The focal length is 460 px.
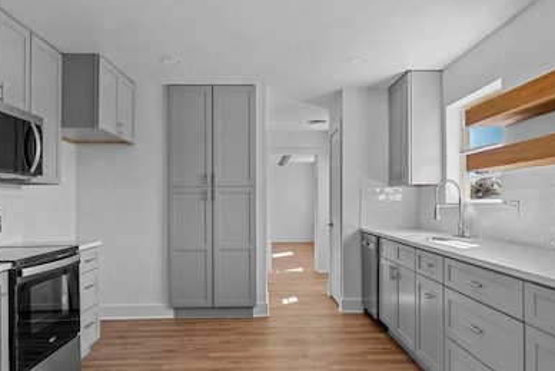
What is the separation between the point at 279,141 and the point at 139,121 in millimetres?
3734

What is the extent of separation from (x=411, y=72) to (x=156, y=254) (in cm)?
310

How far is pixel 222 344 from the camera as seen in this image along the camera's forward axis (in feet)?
12.5

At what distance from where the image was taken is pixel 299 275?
7469 mm

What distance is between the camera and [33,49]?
3302 mm

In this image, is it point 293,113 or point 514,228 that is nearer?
point 514,228

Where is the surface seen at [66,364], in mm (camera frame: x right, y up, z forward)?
(-1389, -1179, 2966)

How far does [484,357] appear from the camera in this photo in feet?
7.34

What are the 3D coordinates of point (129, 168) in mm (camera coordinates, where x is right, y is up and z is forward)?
(-1539, 175, 4740)

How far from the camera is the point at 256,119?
15.6ft

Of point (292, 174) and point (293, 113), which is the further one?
point (292, 174)

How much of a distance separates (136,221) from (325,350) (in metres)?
2.35

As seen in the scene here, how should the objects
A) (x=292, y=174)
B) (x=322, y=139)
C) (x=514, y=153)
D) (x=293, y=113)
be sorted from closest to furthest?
(x=514, y=153), (x=293, y=113), (x=322, y=139), (x=292, y=174)

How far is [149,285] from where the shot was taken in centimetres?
470

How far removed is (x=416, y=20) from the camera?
3101mm

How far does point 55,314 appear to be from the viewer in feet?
9.39

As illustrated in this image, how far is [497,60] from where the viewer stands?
3.32 m

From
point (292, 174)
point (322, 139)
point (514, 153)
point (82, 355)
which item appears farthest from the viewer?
point (292, 174)

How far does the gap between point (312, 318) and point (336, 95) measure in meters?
2.48

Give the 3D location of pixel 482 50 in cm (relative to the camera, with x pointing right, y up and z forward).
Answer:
(157, 103, 353)

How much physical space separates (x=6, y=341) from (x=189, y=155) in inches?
106

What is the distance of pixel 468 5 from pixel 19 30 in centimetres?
293

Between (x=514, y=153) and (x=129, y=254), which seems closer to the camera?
(x=514, y=153)
